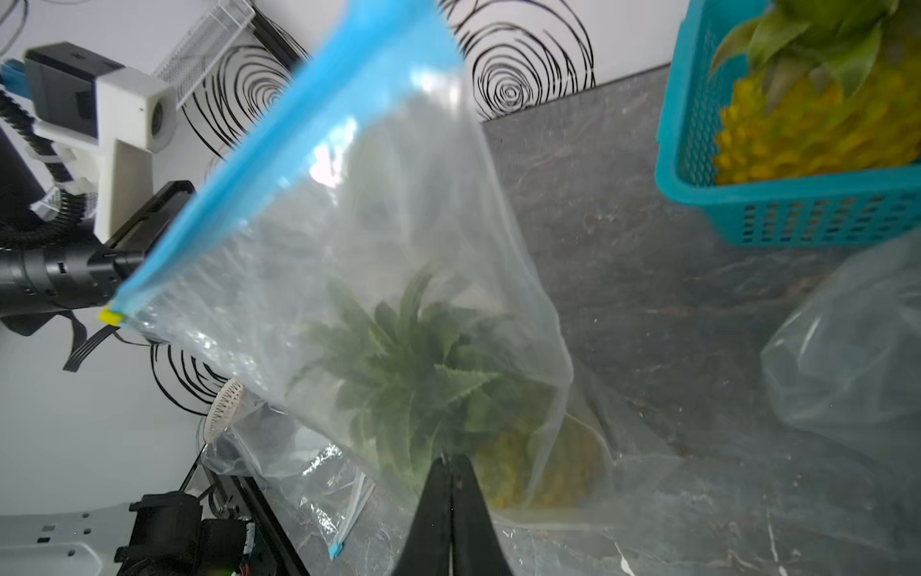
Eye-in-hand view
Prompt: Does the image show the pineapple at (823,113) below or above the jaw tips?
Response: Above

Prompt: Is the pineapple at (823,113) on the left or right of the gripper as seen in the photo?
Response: Right

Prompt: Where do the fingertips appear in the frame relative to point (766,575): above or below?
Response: Above

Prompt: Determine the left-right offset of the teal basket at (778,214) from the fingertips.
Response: 22.2 centimeters right

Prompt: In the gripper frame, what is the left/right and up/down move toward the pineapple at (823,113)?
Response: 20.6 centimeters right, 8.9 centimeters up

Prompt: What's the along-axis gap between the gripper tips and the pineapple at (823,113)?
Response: 13.9 centimeters

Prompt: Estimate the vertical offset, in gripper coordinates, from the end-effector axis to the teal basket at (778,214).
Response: 3.1 centimeters up

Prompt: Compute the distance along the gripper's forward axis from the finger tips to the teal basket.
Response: 15.6 centimeters

